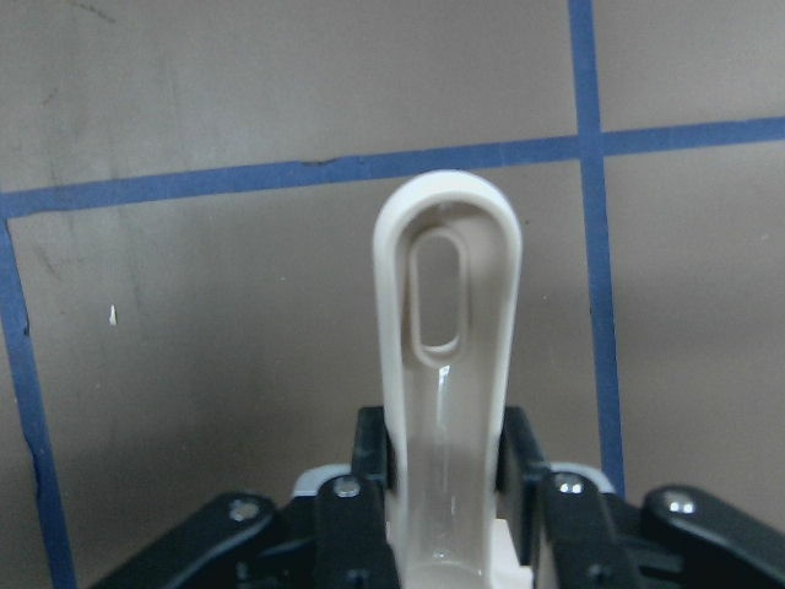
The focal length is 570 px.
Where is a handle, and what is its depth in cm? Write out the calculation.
Location: (445, 387)
Edges: (383, 379), (505, 379)
Apparent span = 505 − 383 = 122 px
True span ≈ 3.3 cm
Distance from the camera = focal length × true span / apparent span = 570 × 3.3 / 122 = 15.4 cm
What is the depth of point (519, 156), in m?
0.233
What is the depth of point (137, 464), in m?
0.237
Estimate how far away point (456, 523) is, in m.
0.172
